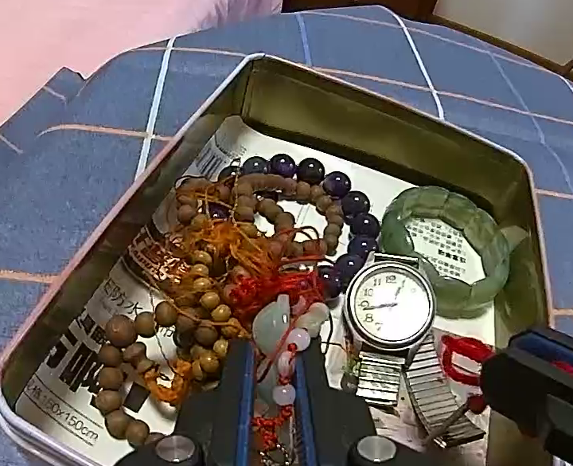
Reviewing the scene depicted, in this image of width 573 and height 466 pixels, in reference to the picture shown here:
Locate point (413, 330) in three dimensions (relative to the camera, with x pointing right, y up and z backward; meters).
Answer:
(0.048, -0.036, -0.178)

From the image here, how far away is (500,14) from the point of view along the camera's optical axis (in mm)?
1864

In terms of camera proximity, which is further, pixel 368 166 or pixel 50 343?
pixel 368 166

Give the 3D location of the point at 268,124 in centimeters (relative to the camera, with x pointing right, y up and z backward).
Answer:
(-0.9, 5.7, -25.6)

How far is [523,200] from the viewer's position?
0.693 feet

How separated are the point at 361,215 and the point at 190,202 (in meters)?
0.081

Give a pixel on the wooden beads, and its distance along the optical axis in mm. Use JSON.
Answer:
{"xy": [183, 307], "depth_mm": 141}

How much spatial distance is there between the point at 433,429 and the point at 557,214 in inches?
7.30

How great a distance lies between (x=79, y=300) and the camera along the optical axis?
0.453 ft

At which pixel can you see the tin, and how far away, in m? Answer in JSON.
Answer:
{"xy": [391, 123], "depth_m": 0.232}

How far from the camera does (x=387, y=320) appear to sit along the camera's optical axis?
0.587ft

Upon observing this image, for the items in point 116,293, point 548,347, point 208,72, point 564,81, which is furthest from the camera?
point 564,81

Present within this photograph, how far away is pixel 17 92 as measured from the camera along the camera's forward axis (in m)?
0.466

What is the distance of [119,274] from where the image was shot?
16.2 centimetres

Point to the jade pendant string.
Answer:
(284,338)

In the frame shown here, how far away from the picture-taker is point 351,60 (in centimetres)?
32.3

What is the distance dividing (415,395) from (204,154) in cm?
13.6

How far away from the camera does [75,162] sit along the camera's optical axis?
207 mm

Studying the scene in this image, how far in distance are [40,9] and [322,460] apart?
2.424 ft

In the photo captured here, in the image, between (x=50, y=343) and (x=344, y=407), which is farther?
(x=50, y=343)
